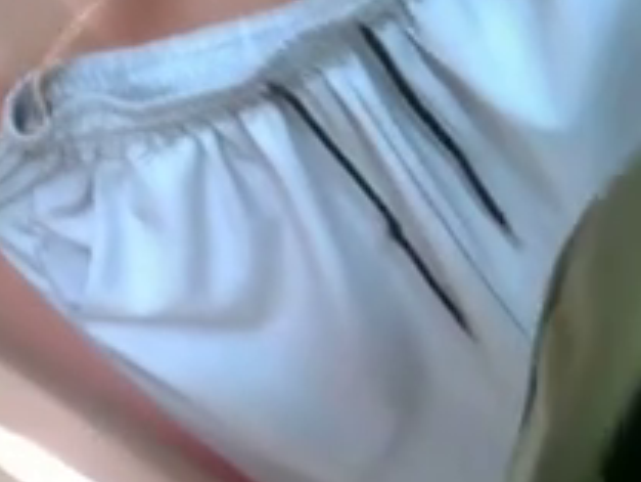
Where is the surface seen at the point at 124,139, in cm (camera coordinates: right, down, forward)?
(-10.4, -5.3, 52.5)

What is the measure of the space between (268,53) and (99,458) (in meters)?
0.324

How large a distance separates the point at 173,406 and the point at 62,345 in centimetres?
9.0

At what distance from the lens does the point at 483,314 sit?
1.992ft

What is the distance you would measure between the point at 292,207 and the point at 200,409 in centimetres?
19.0

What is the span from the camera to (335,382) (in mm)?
672

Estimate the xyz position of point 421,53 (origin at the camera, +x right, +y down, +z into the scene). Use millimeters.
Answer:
(42, -83, 481)

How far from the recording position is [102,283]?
1.912 feet

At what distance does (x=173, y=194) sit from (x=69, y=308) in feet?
0.380

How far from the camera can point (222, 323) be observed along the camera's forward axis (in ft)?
2.066

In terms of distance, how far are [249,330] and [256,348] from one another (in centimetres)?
1.9

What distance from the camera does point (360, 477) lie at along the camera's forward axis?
72.4cm

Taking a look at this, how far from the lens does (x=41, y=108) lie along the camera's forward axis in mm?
514

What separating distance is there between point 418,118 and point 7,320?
288mm

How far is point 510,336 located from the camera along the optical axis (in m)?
0.623

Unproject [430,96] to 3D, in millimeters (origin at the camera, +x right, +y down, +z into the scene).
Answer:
(48, -66, 498)

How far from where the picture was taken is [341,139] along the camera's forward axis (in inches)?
20.28

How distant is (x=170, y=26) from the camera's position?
66.3 cm
